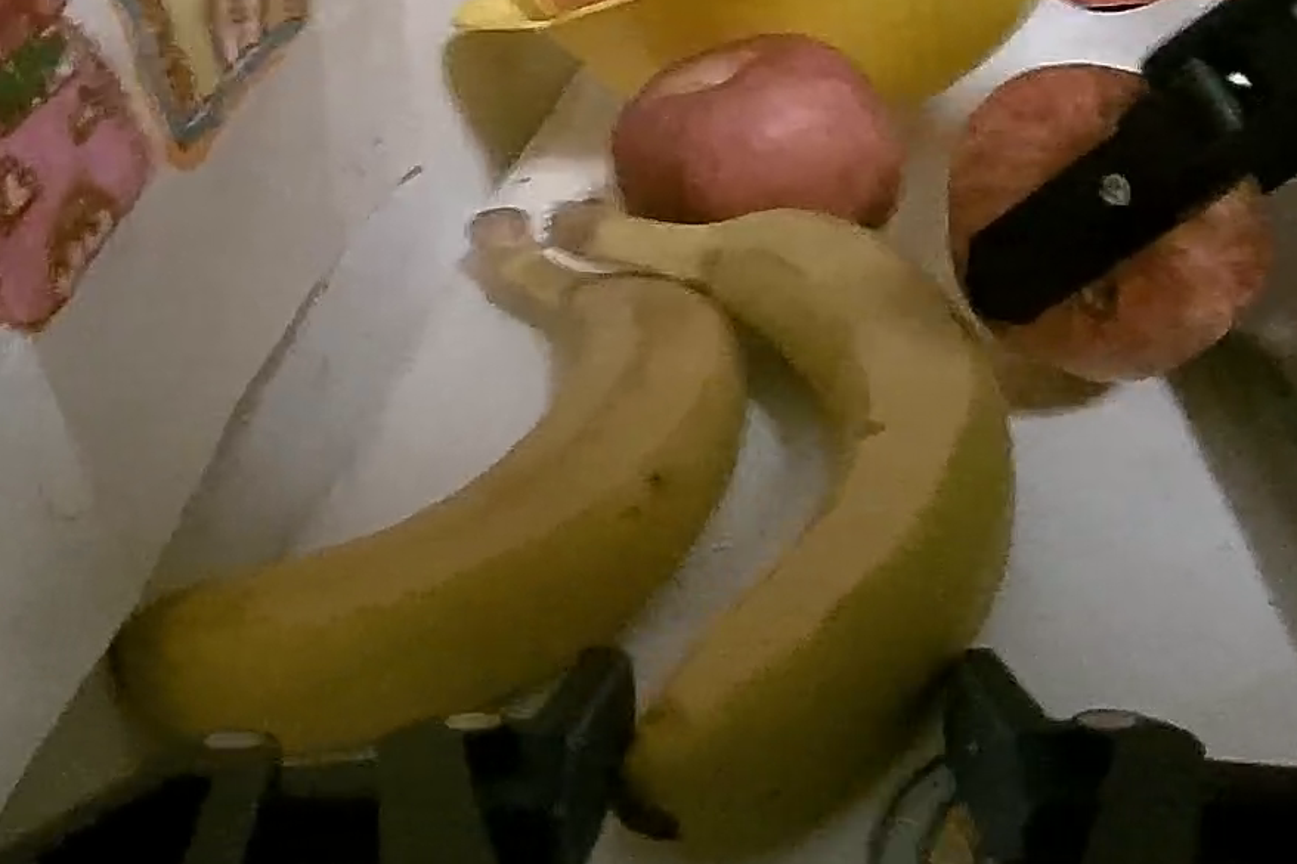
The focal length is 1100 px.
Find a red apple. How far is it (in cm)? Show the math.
Location: (743, 127)
Endpoints: (615, 125), (899, 132)
Size in the image = √((899 − 615)² + (132 − 125)²) = 284 px
Real size ≈ 6.7 cm
Depth = focal length × real size / size in the image = 1100 × 6.7 / 284 = 26.0 cm
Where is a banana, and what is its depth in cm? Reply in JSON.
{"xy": [471, 600], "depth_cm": 16.0}
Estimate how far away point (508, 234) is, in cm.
27.1
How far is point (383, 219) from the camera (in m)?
0.267
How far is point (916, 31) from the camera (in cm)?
28.3
